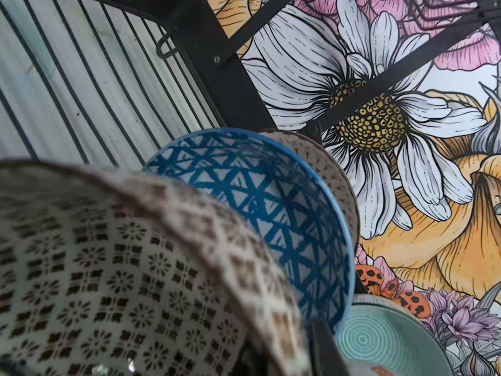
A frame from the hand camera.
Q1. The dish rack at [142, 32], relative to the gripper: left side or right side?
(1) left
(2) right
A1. 1

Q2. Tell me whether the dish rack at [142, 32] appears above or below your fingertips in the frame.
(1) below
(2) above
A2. 2

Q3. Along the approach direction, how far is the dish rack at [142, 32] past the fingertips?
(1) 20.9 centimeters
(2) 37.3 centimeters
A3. 1

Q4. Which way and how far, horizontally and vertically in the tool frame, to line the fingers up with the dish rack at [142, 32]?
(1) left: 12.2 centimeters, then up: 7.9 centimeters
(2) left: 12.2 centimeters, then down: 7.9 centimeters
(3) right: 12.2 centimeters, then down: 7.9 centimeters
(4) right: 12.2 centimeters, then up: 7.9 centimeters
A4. 1

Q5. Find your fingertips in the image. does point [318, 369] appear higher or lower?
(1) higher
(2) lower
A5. 2

